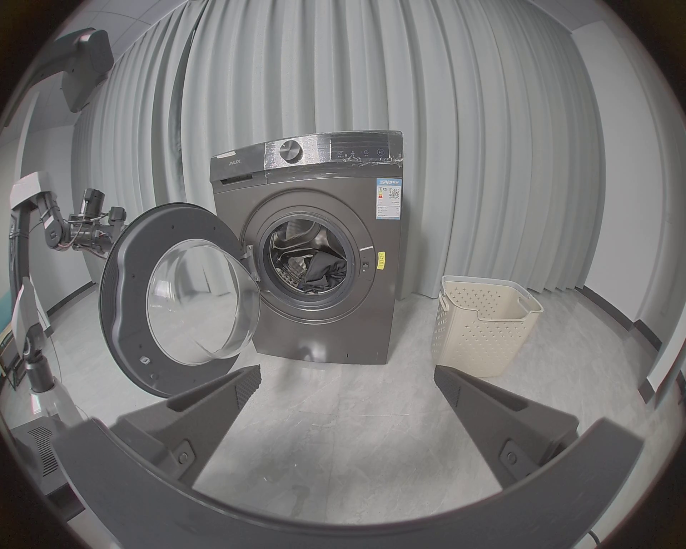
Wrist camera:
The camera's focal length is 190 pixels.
- Which is farther away in this picture, pixel (213, 172) or pixel (397, 397)?
= pixel (397, 397)
- How far does pixel (511, 307) sit from pixel (397, 397), in meters?
= 0.626
- Please compute the straight-line distance between pixel (507, 339) and pixel (404, 312). In meters, please.
= 0.612
- Tell me how far into the scene pixel (511, 307) sits, measured from the camera. In meters, please.
= 0.646
- depth of pixel (507, 339)
In meters, please.
= 0.518
- Is pixel (472, 232) set back farther from the camera than pixel (288, 380)? Return a boolean.
= true
